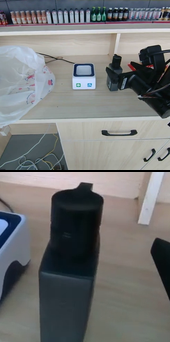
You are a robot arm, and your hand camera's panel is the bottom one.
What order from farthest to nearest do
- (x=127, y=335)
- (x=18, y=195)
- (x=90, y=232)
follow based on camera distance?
1. (x=18, y=195)
2. (x=127, y=335)
3. (x=90, y=232)

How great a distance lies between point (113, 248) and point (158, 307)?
10.9 cm

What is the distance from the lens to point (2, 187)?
0.493 m

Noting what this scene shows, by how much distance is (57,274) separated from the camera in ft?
0.433

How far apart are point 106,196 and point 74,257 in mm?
366

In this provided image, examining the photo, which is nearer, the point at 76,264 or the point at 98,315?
the point at 76,264

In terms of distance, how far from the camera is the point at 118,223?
1.289 feet

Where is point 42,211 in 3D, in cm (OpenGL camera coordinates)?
(-8.0, 8.4, -41.3)

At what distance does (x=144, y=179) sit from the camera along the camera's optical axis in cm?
42.5

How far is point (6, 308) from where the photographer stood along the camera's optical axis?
0.230 meters

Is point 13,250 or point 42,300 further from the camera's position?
point 13,250

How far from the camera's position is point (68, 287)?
0.135 meters

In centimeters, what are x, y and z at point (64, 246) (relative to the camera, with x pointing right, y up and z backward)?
(-1.3, 0.6, -13.4)

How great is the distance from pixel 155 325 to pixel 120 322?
0.035 m

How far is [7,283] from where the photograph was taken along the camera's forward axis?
0.230 m

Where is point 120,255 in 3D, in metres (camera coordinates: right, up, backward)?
(0.046, 0.001, -0.321)

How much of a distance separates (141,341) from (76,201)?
0.507ft

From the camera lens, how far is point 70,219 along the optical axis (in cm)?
12.6

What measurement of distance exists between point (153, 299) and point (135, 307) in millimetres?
26

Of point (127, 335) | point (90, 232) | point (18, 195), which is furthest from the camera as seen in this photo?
point (18, 195)

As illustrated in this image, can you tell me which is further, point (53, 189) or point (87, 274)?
point (53, 189)

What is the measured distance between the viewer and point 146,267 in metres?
0.307

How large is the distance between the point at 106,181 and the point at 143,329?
321 mm
